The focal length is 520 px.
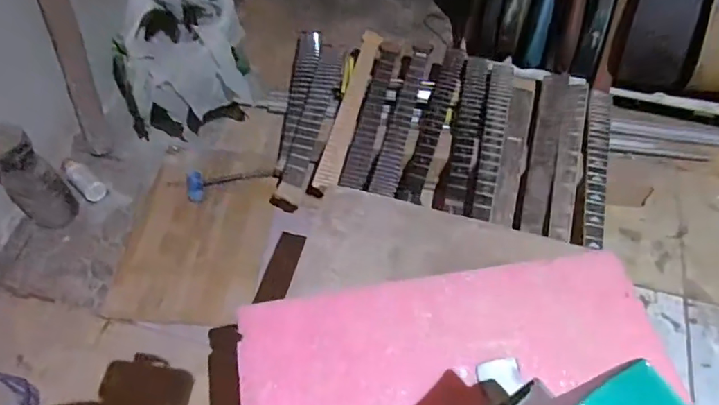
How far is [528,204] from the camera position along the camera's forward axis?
1.187 metres

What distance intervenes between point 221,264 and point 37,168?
427mm

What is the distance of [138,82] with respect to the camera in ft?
3.832

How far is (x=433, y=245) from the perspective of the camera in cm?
74.1

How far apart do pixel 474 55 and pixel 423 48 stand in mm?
146

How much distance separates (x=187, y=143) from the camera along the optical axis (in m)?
1.367

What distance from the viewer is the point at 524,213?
3.854 ft

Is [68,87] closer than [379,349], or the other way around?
[379,349]

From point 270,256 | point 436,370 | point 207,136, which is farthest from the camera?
point 207,136

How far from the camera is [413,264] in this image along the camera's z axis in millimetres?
730

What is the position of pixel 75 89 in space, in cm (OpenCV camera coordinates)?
(-68.0, -26.9, 126.5)

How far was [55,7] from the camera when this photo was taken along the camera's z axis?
1.177 meters

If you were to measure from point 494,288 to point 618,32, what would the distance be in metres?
0.915

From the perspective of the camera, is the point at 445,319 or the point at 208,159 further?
the point at 208,159

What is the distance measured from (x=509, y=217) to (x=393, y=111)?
15.85 inches

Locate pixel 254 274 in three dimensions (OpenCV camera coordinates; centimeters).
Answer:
(-23.6, 16.2, 116.6)

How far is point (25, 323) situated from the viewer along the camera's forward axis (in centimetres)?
109.4

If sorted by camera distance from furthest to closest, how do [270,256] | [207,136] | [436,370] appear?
[207,136] > [270,256] > [436,370]

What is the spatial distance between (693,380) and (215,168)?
1.147m

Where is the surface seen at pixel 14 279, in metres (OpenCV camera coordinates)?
(-0.749, 0.168, 1.129)

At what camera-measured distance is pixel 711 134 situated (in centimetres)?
134.6

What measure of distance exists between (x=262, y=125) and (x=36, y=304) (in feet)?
2.184
